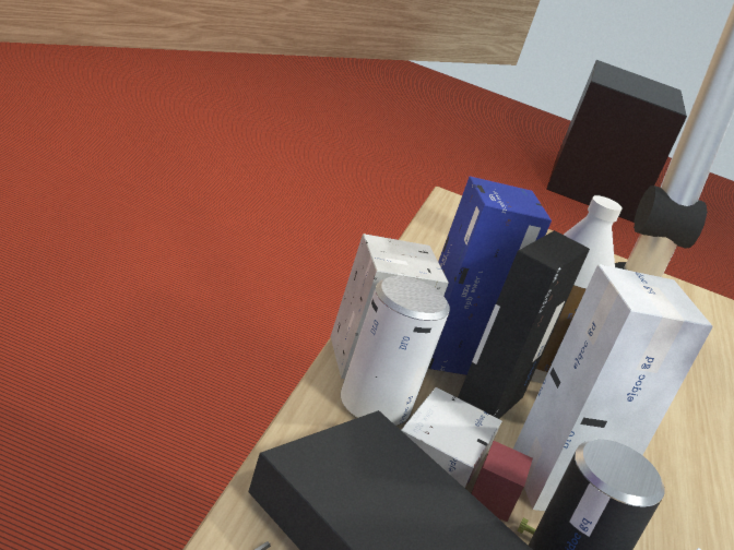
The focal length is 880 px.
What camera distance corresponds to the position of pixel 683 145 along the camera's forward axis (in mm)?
1088

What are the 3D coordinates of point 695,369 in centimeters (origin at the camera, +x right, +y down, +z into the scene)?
(39.5, 11.4, 105.0)

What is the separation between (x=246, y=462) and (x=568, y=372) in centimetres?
27.0

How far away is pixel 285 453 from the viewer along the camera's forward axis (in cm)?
65.1

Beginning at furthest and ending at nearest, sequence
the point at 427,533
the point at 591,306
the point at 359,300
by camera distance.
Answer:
the point at 359,300
the point at 591,306
the point at 427,533

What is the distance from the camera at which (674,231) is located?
3.601ft

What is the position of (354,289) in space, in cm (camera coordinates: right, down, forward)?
(-1.2, 1.4, 82.8)

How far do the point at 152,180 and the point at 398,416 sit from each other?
2.210 metres

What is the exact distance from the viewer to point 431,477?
2.210ft

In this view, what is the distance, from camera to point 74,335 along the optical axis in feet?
6.621

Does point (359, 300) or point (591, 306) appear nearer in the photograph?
point (591, 306)

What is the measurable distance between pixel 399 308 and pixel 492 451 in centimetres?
14.1

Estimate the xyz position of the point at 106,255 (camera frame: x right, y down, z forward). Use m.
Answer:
(-0.688, -0.050, 2.353)

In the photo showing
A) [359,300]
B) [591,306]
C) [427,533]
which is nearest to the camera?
[427,533]

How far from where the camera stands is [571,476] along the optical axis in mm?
610

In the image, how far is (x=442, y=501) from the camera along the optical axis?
0.653 meters

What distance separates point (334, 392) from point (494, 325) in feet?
0.515

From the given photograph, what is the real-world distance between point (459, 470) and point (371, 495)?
11.3 centimetres

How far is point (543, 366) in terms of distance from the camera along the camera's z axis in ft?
2.988

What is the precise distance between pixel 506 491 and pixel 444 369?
0.200 metres

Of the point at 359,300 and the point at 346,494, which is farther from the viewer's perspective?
the point at 359,300

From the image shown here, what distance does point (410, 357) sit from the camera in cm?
74.0
